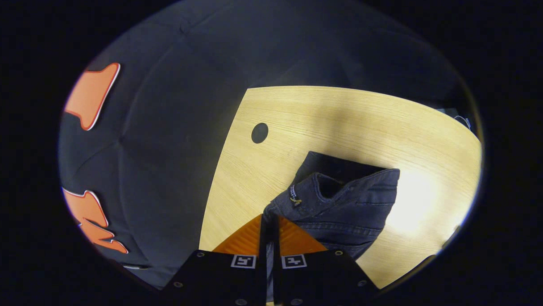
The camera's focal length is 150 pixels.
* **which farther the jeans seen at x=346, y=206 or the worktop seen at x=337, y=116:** The worktop
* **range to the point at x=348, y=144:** 0.205 m
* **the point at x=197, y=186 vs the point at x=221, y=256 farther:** The point at x=197, y=186
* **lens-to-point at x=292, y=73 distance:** 0.444 m
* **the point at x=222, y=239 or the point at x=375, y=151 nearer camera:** The point at x=375, y=151
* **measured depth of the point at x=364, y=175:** 0.173 m
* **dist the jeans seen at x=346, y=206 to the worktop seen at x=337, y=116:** 0.168 m
